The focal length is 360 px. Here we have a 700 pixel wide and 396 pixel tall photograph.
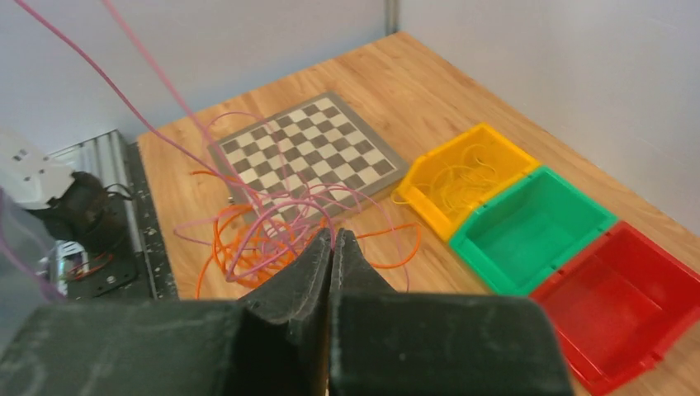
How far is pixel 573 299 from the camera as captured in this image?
474 mm

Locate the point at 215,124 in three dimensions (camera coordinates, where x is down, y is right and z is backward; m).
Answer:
(-0.155, -0.286, -0.770)

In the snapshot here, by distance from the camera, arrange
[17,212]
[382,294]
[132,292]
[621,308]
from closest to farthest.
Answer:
1. [382,294]
2. [621,308]
3. [132,292]
4. [17,212]

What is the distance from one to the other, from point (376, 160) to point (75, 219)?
1.520ft

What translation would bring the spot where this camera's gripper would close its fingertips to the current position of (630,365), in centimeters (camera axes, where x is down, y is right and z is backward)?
(16.1, 30.6, -22.2)

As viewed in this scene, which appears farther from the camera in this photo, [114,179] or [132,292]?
[114,179]

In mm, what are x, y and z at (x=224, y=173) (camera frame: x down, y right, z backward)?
(-41, -224, -648)

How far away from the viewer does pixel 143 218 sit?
0.644 metres

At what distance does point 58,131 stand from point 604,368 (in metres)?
1.019

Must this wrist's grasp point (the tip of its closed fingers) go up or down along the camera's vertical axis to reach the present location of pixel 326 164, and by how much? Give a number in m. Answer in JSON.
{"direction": "up", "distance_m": 0.074}

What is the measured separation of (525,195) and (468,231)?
0.385ft

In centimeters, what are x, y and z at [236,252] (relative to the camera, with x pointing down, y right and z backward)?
(8.8, -17.3, -55.7)

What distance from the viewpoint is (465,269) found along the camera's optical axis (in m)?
0.518

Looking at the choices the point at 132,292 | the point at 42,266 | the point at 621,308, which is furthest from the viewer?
the point at 42,266

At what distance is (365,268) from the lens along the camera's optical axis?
3.89 inches

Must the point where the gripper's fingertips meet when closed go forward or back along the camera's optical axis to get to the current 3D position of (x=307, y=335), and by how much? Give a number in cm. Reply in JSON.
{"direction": "back", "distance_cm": 8.5}

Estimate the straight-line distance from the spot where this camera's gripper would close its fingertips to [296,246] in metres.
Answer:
0.423

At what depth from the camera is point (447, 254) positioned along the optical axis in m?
0.534

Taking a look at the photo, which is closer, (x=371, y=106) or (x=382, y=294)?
(x=382, y=294)

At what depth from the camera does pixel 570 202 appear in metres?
0.501

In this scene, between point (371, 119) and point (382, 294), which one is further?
point (371, 119)

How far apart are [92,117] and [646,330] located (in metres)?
1.019

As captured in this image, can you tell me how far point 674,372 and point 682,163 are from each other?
277mm

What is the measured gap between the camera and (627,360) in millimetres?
390

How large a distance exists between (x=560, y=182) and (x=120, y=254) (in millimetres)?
690

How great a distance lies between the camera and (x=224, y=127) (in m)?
0.762

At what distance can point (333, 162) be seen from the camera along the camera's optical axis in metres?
0.637
